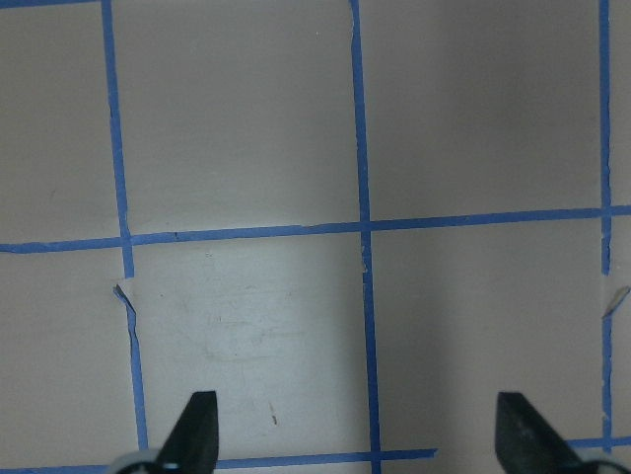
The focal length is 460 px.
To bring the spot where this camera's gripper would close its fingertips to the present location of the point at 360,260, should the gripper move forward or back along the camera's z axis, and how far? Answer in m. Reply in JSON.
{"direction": "forward", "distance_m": 0.303}

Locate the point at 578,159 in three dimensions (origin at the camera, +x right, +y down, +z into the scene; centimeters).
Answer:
(25.9, -7.9, 45.5)

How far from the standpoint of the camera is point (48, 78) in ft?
1.478

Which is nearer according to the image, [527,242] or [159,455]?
[159,455]

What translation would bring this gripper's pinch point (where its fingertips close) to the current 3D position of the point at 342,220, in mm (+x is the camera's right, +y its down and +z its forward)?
(12, -76, 300)

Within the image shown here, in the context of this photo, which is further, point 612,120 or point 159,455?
point 612,120

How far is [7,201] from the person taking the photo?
1.510ft

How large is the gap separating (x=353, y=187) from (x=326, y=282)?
0.100 metres

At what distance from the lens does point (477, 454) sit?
47.9cm

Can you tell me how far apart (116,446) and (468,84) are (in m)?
0.517

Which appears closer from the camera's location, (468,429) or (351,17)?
(351,17)

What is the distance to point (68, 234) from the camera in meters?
0.463

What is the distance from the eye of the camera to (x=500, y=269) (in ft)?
1.521

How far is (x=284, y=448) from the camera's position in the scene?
1.572 ft

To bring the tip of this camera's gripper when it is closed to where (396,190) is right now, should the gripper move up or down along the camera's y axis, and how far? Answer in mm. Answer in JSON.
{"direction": "up", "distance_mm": 106}

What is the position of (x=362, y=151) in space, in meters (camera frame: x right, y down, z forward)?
(0.044, -0.087, 0.455)

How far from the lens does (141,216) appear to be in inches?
18.15

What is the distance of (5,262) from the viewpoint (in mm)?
465

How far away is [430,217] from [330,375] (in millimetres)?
191

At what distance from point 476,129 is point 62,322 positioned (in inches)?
18.21

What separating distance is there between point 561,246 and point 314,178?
25.9cm

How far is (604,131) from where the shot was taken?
45.3 centimetres

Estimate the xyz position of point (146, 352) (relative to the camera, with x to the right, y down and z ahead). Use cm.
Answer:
(-17.7, 11.7, 47.2)

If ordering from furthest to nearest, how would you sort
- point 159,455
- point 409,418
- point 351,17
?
1. point 409,418
2. point 351,17
3. point 159,455

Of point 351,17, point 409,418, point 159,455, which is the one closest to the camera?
point 159,455

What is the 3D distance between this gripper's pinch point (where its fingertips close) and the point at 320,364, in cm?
32.0

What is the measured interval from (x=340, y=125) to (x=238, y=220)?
13.9 centimetres
